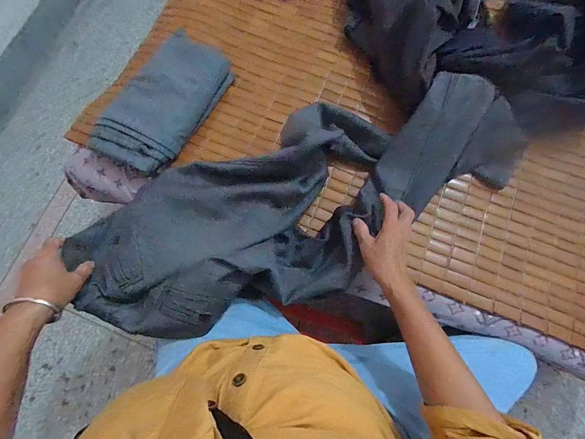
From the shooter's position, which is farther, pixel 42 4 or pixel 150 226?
pixel 42 4

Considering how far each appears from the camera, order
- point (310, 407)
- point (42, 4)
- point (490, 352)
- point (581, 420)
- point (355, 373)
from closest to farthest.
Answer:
point (310, 407) → point (355, 373) → point (490, 352) → point (581, 420) → point (42, 4)

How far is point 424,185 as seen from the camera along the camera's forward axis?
1.697 ft

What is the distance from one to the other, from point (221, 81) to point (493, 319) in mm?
645

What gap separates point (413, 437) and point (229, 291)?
0.290 metres

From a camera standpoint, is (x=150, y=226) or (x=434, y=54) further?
(x=434, y=54)

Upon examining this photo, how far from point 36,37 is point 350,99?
50.32 inches

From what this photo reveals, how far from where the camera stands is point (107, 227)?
473 millimetres

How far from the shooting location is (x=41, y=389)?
2.957ft

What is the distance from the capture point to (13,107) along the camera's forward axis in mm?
1121

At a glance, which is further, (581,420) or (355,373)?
(581,420)

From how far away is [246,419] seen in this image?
0.246 m

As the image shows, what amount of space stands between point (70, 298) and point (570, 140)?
2.883 ft

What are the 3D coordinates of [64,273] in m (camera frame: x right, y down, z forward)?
(-0.291, 0.069, 0.391)

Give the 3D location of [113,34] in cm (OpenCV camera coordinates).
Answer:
(-75.1, -77.3, 127.7)

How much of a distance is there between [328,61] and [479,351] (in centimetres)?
60.8

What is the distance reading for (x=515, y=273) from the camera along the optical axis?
512 mm

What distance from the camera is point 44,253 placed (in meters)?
0.389

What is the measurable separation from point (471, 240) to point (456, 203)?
0.076 m

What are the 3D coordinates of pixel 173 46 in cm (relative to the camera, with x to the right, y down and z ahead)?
(-23.1, -33.6, 59.2)

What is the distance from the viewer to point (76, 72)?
1.221 metres

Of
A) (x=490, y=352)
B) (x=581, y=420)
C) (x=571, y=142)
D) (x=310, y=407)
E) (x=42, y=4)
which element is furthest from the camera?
(x=42, y=4)

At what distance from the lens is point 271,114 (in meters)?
0.612
